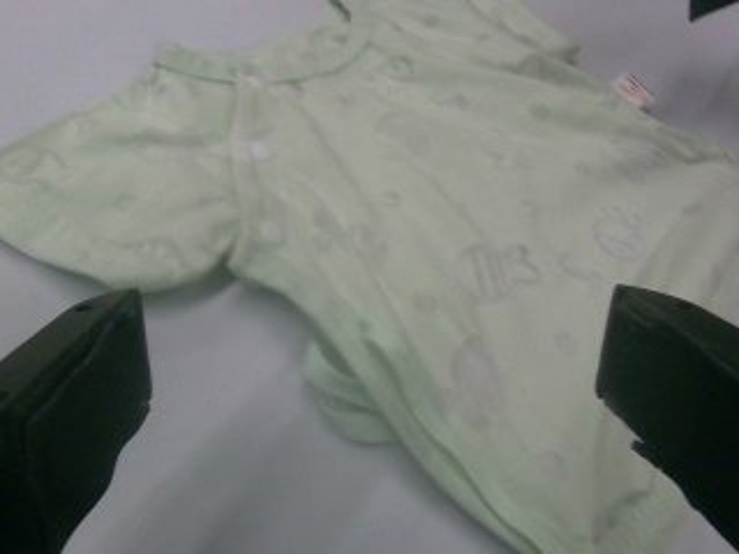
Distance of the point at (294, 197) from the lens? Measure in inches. 6.8
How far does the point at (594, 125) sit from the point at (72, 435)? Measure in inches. 9.4
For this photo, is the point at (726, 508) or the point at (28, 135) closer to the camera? point at (726, 508)
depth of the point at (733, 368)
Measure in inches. 2.8
